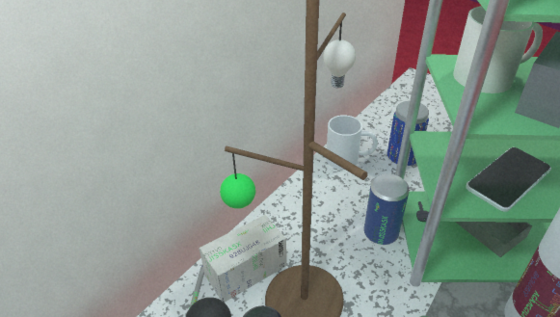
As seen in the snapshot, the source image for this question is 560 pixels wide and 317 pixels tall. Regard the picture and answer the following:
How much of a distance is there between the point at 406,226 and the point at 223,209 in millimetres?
356

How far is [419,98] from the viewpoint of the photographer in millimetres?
734

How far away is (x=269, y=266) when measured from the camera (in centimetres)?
73.9

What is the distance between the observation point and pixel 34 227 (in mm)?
568

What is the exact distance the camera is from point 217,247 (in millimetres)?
713

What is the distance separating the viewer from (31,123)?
512 millimetres

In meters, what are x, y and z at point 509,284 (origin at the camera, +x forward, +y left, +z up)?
(0.724, -0.388, -0.214)

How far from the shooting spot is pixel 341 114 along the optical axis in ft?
3.82

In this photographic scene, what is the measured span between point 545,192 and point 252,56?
526 millimetres

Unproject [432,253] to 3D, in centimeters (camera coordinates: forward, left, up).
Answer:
(76.8, -27.0, -16.9)

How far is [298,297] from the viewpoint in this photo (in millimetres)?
708

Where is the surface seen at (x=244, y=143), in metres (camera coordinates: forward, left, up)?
(0.855, 0.067, 0.030)

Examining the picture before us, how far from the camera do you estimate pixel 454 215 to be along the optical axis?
0.63m

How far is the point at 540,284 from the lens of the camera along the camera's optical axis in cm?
58.4
